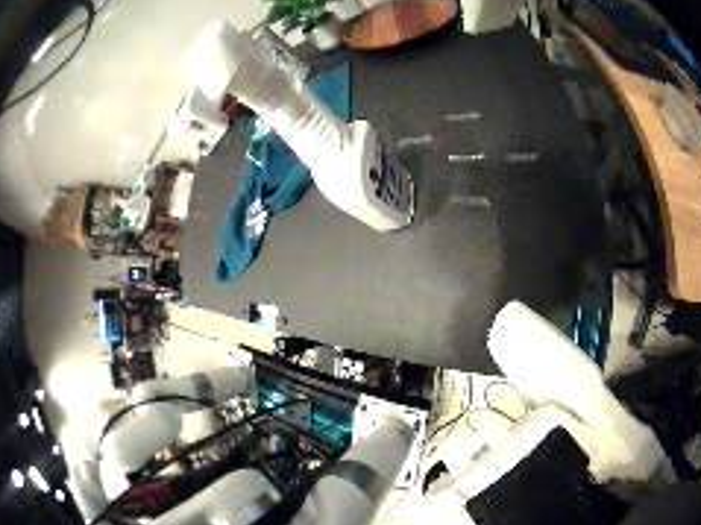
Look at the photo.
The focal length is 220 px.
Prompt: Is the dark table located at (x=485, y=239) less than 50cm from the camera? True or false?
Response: true

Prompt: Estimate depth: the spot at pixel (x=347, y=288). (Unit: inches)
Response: approx. 13.1in

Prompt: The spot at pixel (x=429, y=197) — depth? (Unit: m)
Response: approx. 0.286m

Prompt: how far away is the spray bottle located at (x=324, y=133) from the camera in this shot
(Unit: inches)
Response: approx. 6.0in

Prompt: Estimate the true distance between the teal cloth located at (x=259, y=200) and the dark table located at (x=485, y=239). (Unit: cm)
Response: approx. 40.9cm

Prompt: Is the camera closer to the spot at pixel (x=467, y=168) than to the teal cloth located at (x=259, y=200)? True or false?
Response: true

